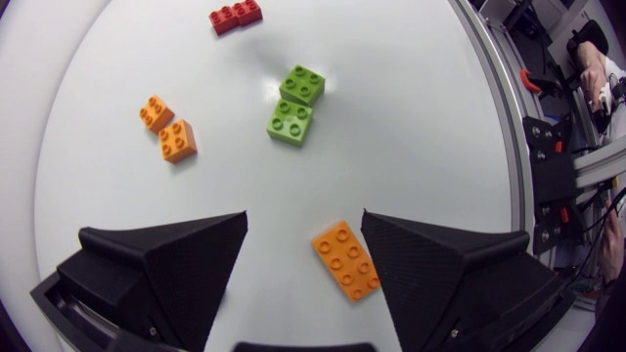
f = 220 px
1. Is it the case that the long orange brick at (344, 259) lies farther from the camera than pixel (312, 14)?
No.
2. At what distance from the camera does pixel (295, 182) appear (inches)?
7.5 in.
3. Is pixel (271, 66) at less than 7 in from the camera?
No.
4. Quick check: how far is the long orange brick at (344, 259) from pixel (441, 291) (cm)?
11.2 cm.
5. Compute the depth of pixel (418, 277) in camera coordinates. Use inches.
2.5 in.
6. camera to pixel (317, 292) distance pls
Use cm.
16.7 cm.
